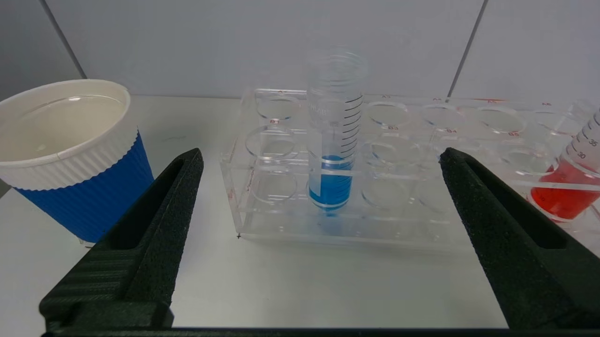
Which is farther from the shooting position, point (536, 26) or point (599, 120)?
point (536, 26)

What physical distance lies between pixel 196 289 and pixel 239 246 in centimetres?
4.0

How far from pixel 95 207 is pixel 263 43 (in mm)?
202

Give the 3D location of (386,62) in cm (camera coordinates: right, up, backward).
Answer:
(8.7, 10.2, -29.5)

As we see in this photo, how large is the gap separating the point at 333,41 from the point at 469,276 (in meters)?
0.23

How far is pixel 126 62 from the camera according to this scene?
0.32 metres

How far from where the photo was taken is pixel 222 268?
20.7 cm

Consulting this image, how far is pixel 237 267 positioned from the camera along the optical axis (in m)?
0.21

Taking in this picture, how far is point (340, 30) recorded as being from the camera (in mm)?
277

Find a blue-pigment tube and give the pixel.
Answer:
(330, 182)

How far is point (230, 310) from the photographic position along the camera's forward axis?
18.6cm

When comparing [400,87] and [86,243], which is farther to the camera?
[400,87]

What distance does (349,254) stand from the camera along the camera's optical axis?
213mm

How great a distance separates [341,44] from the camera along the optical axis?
28.6cm

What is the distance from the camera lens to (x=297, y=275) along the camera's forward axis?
0.20 metres

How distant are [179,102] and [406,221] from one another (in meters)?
0.27

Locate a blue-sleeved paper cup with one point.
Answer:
(70,154)

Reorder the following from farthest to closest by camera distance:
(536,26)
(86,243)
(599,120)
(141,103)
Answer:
(141,103), (536,26), (86,243), (599,120)

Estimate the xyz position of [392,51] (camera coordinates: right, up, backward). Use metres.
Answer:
(0.091, 0.109, -0.287)
